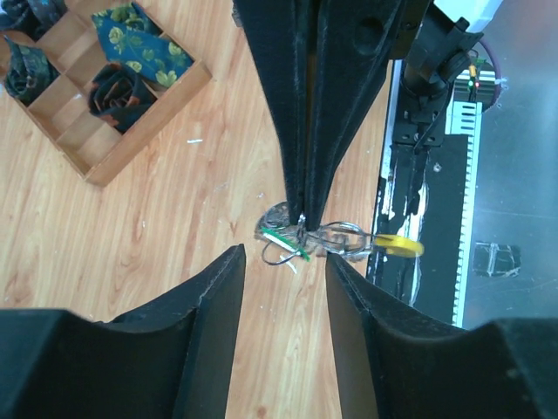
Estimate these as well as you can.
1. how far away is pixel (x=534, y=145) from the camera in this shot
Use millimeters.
469 mm
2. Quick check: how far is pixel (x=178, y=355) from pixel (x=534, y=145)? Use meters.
0.562 m
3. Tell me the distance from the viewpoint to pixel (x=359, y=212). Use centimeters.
49.4 cm
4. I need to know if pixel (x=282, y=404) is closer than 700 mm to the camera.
yes
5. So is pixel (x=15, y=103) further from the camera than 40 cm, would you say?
yes
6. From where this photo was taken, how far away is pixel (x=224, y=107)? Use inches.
21.8 in
